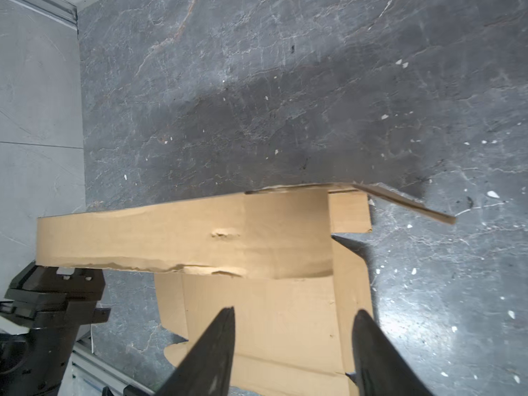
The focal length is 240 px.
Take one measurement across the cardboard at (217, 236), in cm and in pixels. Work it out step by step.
Physical size: about 42.6 cm
Endpoints: (36, 249), (453, 221)
Apparent size = sqrt((453 - 36)^2 + (249 - 221)^2) = 418 px
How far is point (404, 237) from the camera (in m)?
0.257
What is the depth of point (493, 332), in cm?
22.7
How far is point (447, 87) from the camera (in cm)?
23.5
